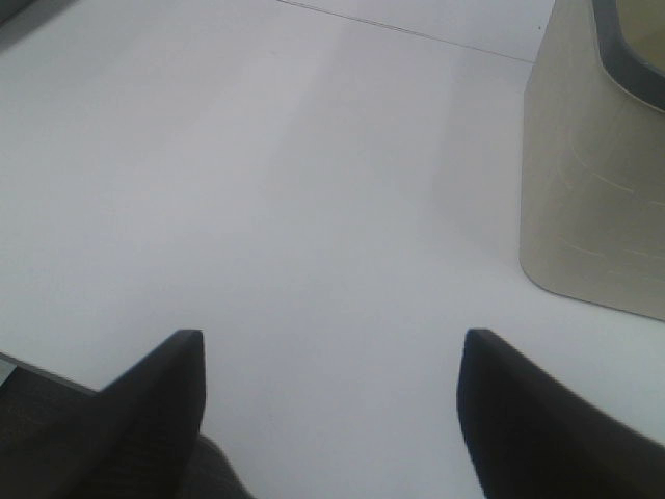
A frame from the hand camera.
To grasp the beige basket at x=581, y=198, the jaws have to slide right.
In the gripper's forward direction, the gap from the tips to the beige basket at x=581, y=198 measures 235 mm.
